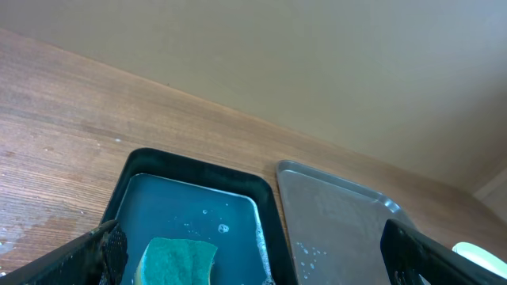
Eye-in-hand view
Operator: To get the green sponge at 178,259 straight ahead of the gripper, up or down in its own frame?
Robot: down
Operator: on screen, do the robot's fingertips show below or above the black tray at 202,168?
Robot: below
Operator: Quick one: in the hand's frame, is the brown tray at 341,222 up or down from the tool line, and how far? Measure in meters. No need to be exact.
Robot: 0.24 m down
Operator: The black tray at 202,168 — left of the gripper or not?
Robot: yep
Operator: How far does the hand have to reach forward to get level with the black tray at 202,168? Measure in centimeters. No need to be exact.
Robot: about 22 cm
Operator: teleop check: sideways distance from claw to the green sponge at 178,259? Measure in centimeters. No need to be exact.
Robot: 7 cm to the left
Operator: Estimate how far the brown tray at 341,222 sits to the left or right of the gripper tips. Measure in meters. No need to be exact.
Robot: 0.15 m to the right
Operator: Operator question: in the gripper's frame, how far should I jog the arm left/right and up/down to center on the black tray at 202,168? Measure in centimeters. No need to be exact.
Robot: 7 cm to the left, 11 cm down
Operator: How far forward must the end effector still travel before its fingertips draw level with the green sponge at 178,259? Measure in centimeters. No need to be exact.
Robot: about 9 cm
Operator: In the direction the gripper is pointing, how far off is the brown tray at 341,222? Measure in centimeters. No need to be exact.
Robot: about 26 cm
